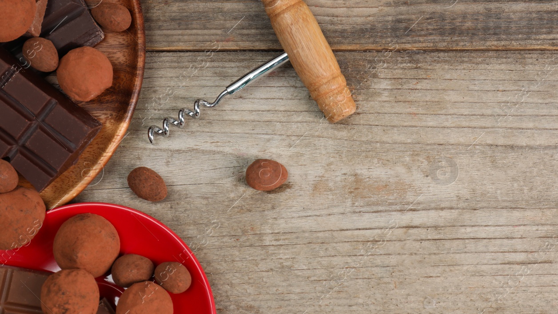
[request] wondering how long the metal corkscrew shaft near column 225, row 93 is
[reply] 9.3 centimetres
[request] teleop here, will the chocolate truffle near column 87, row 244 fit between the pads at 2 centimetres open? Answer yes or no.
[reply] no
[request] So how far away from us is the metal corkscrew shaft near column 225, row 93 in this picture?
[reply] 36.8 centimetres
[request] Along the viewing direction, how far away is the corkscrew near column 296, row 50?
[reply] 35.9 centimetres
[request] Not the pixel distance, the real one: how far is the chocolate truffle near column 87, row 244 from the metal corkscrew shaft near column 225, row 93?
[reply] 10.8 centimetres
